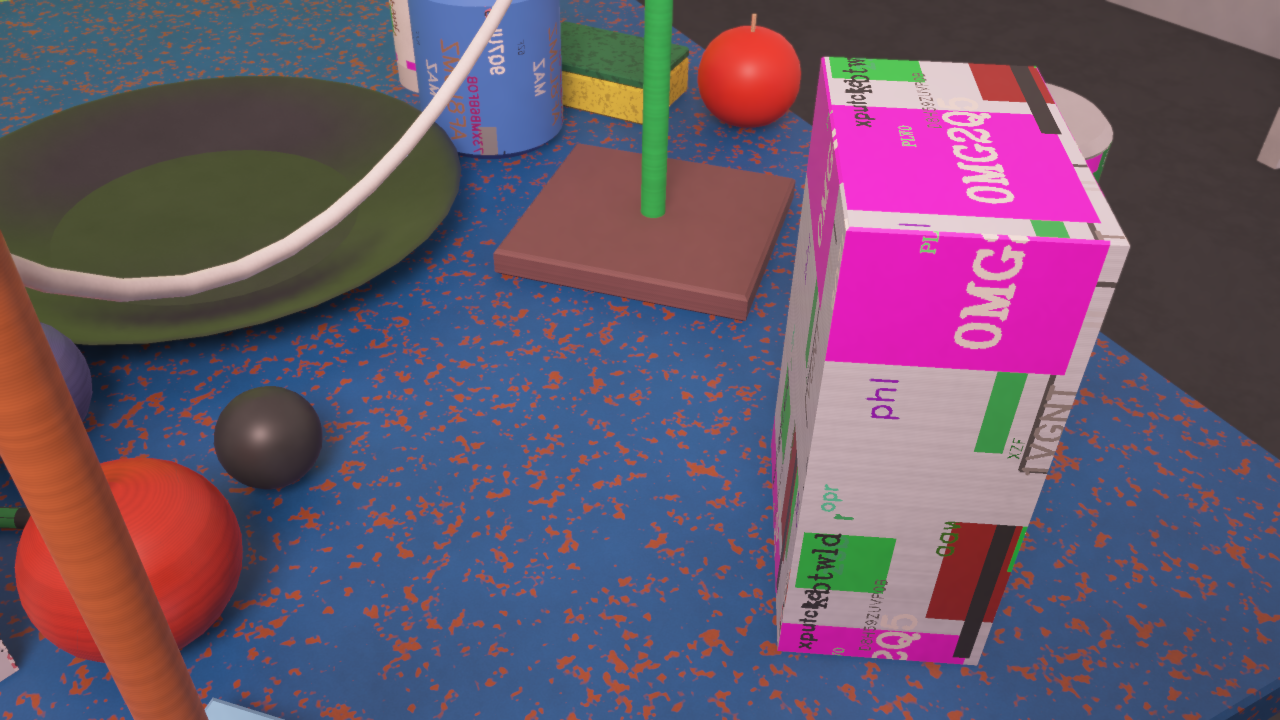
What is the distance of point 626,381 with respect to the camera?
18.54 inches

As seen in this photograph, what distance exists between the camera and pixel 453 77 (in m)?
0.296

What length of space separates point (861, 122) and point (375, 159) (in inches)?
14.79

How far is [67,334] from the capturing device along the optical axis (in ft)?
1.489

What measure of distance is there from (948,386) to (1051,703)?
0.135m

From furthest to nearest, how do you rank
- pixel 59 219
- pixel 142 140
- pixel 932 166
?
pixel 142 140
pixel 59 219
pixel 932 166

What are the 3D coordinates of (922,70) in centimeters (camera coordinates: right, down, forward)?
(8.7, -8.9, 32.7)

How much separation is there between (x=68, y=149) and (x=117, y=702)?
375mm

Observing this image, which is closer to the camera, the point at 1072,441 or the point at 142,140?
the point at 1072,441

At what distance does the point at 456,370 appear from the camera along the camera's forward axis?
47.5 cm

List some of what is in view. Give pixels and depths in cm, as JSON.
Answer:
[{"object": "plate", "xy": [216, 198], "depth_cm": 57.9}]

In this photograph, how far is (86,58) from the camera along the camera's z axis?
0.728m

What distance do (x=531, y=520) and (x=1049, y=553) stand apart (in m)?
0.196

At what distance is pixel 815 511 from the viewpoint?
317 mm

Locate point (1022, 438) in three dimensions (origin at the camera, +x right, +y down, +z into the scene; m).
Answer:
(0.106, 0.022, 0.292)

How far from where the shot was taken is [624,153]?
60.4 cm

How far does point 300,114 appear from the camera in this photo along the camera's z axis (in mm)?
637

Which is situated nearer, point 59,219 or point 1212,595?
point 1212,595
